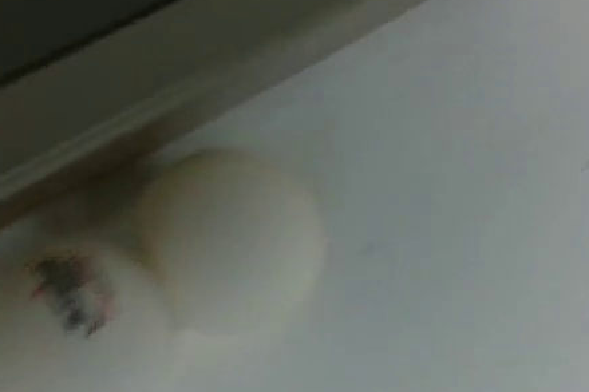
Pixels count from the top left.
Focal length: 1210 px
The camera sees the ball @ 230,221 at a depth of twenty-four centimetres.
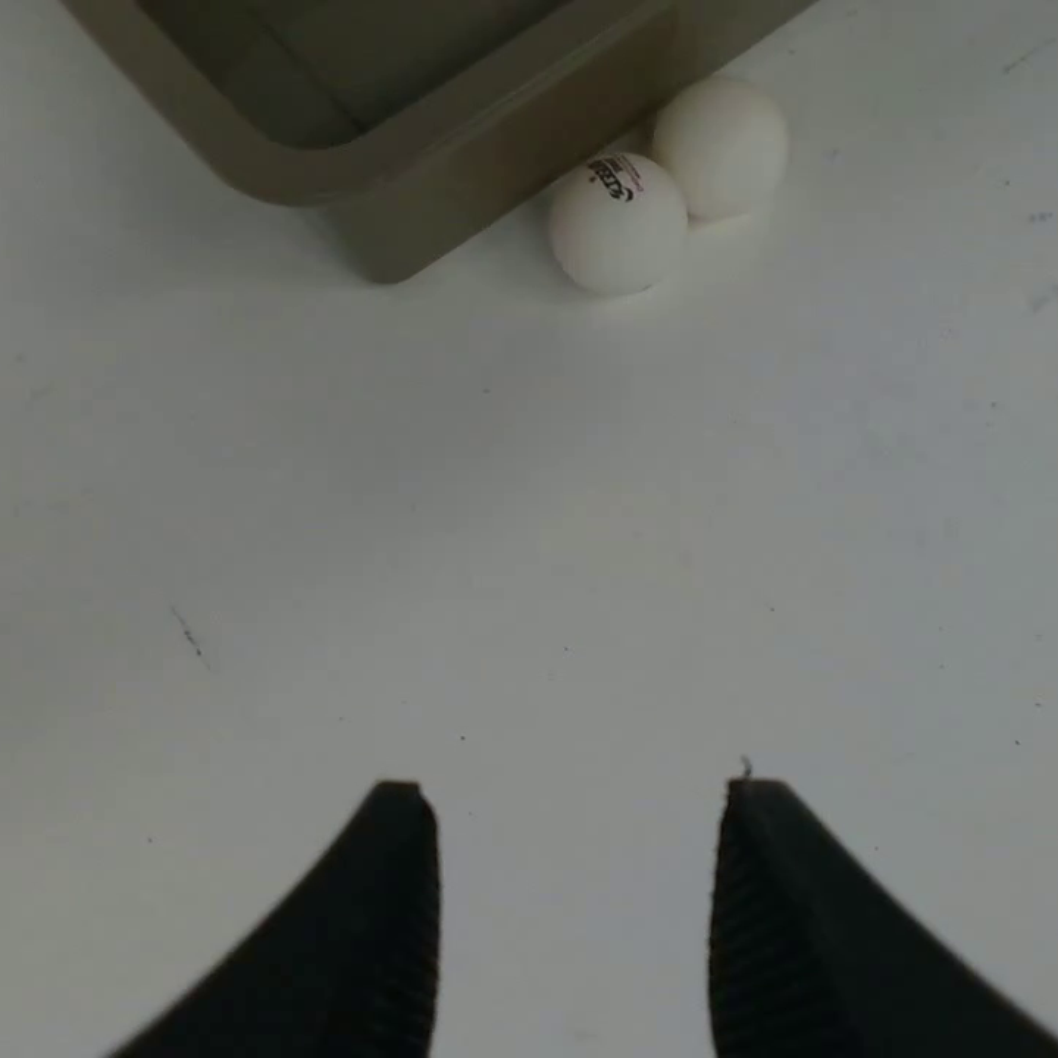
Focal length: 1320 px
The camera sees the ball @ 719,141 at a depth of thirty-eight centimetres.
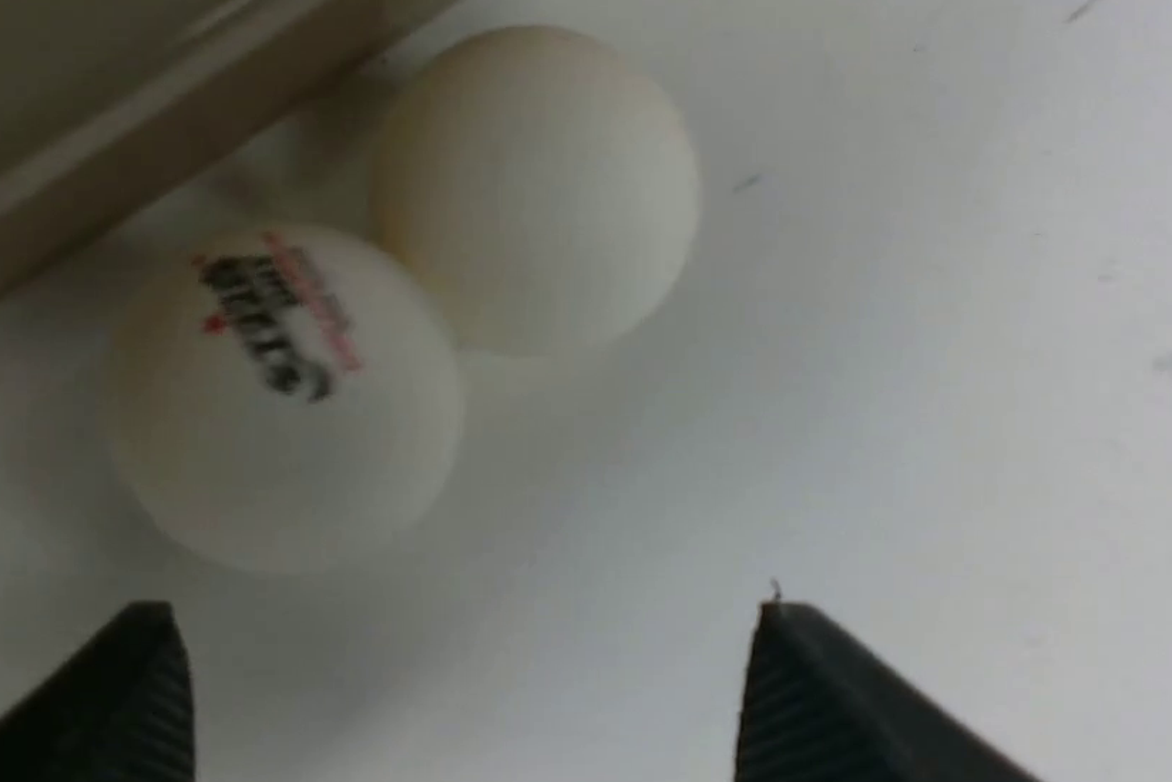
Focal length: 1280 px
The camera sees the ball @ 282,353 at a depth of thirteen centimetres.
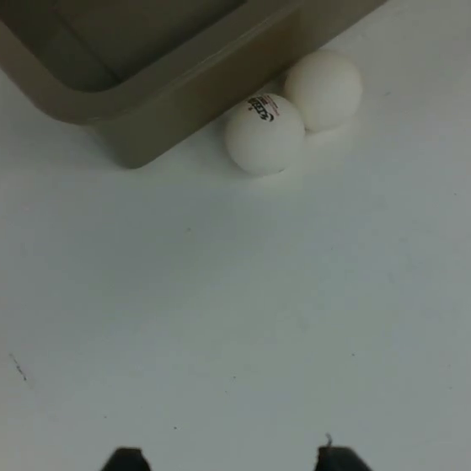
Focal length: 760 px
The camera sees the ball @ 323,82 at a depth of thirty-eight centimetres.
